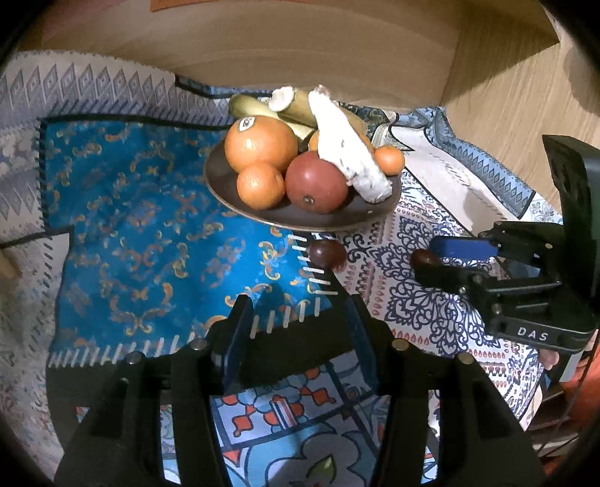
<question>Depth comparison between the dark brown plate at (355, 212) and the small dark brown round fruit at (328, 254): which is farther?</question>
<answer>the dark brown plate</answer>
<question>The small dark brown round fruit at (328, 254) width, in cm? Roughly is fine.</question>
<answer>2 cm</answer>
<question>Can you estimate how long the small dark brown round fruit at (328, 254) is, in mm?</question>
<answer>28 mm</answer>
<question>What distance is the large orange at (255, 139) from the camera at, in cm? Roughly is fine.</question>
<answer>17 cm</answer>
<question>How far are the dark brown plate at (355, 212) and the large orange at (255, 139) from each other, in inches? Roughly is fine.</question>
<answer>4 in</answer>
